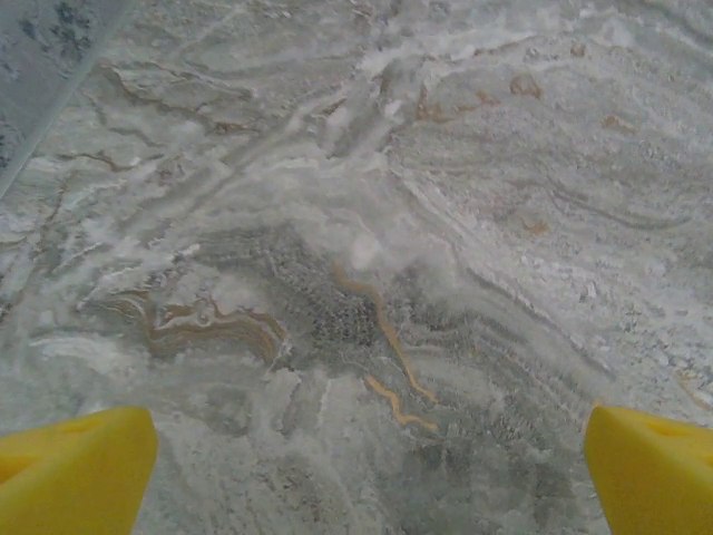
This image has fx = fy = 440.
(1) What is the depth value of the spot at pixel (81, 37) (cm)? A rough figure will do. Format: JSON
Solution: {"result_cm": 25}
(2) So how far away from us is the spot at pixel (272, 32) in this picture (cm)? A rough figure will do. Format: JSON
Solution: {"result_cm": 23}
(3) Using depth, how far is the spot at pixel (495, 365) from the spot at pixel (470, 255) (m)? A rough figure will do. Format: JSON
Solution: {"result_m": 0.04}
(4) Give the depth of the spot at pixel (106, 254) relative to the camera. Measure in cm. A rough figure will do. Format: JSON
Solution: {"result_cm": 18}
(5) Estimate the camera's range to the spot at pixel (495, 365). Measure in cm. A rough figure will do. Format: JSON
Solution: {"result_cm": 14}
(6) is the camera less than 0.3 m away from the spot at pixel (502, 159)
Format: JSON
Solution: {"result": true}
